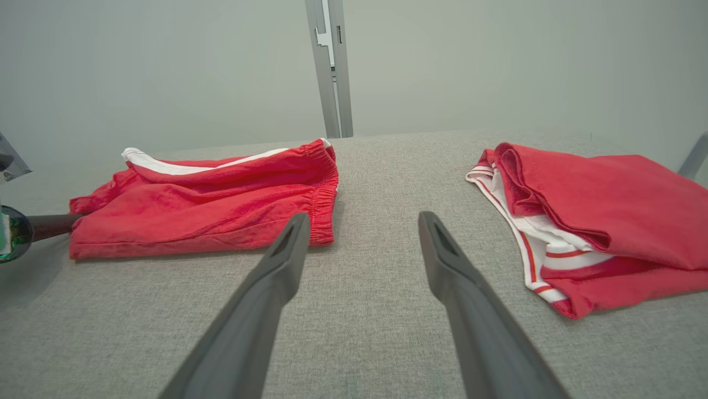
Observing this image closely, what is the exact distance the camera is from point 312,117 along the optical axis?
28.05 inches

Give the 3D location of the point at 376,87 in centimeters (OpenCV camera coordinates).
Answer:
(6.0, -27.2, 66.9)

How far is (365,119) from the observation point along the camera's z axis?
2.356ft

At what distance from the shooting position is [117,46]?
0.612 meters

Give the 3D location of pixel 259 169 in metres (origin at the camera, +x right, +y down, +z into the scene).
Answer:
(-0.083, -0.025, 0.242)

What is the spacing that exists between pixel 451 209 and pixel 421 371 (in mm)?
145

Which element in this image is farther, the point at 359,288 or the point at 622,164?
the point at 622,164

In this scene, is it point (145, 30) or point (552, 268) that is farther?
point (145, 30)

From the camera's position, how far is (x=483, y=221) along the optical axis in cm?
24.2

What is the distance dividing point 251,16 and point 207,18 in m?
0.099

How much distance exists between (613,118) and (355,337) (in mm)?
891

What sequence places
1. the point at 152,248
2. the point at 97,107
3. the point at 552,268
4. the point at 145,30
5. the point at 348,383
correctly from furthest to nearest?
the point at 97,107, the point at 145,30, the point at 152,248, the point at 552,268, the point at 348,383

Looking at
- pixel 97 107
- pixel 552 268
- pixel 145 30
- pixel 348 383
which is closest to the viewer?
pixel 348 383

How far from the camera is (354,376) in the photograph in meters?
0.156

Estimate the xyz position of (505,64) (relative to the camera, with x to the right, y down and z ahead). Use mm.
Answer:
(358, -312, 623)

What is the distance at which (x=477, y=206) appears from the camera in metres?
0.258

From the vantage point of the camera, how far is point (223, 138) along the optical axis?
0.744 metres

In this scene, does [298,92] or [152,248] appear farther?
[298,92]

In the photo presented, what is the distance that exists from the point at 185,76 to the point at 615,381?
2.803ft

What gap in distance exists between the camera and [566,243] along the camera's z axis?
187mm

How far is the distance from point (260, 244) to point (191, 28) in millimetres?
629

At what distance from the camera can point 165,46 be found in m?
0.613

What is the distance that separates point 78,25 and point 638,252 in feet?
3.335
